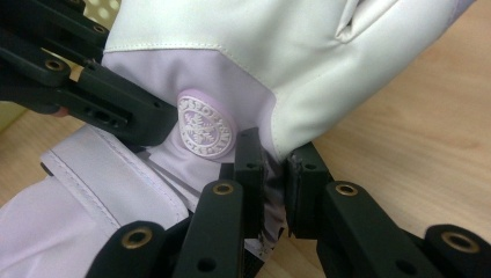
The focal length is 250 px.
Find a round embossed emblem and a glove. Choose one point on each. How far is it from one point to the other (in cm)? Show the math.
Round embossed emblem: pixel (206, 125), depth: about 9.3 cm
Glove: pixel (270, 66), depth: about 8.1 cm
Offset across the image: about 2.9 cm
Depth offset = 9.3 - 8.1 = 1.2 cm
Distance = sqrt(offset across the image^2 + depth offset^2) = sqrt(2.9^2 + 1.2^2) = 3.1 cm
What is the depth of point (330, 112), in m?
0.08
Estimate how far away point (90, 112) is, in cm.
8.0
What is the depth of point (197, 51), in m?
0.08
